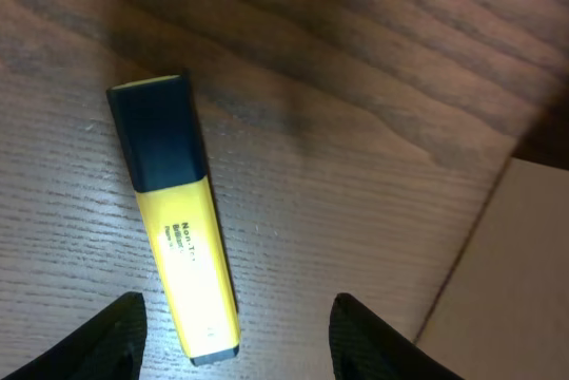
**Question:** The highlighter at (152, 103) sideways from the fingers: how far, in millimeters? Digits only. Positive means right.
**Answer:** -24

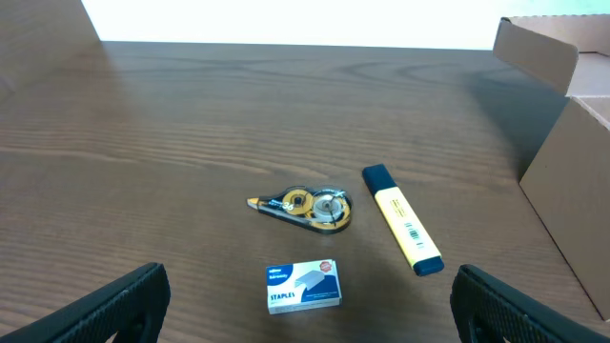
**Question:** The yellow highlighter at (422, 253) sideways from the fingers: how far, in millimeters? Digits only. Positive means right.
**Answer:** 90

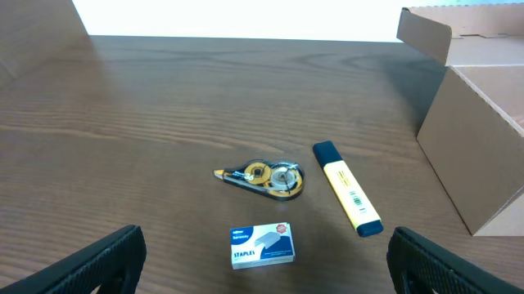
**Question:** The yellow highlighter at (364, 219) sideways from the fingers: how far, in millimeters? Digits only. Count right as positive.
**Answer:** 91

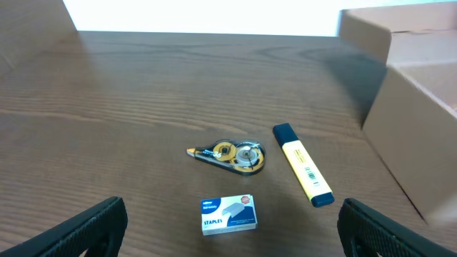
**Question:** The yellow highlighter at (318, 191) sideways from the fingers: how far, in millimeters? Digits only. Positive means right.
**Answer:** 91

